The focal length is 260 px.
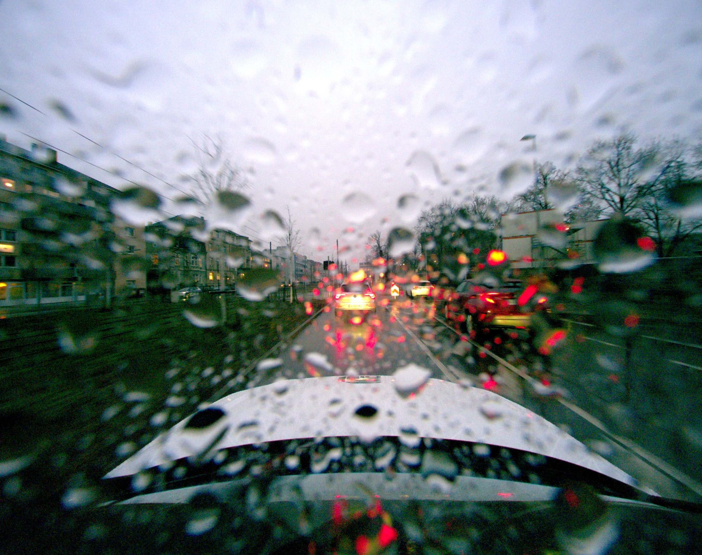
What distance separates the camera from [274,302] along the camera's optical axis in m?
18.9

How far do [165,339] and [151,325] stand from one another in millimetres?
4554

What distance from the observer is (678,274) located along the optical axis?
13382 millimetres

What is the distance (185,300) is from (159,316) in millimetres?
11727

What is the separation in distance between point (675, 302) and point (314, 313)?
60.0 ft

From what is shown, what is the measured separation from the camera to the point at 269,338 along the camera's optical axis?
6.39 meters

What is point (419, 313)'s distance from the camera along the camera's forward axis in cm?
1793

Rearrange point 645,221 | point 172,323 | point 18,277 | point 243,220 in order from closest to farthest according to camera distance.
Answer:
point 243,220, point 172,323, point 18,277, point 645,221

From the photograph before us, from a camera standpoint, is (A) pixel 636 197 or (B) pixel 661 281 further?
(A) pixel 636 197

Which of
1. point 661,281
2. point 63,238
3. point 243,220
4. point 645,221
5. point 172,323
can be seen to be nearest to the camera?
point 243,220

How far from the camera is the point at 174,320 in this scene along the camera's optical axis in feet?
38.1

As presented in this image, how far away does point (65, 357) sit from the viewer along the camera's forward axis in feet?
18.3

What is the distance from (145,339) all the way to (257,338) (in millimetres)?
3792

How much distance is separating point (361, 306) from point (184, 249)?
5923cm

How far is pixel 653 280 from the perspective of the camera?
1445cm

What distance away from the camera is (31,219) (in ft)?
95.9

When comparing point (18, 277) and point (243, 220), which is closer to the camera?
point (243, 220)

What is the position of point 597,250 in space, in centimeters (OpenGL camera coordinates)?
(3416, 350, -3717)

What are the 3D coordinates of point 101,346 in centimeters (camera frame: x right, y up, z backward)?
(-673, -183, -695)

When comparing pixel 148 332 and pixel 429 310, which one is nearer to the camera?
pixel 148 332

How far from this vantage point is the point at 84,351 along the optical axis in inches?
241

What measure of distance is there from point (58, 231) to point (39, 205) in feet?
10.1

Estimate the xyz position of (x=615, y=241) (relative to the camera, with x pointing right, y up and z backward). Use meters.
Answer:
(35.91, 4.65, -36.29)
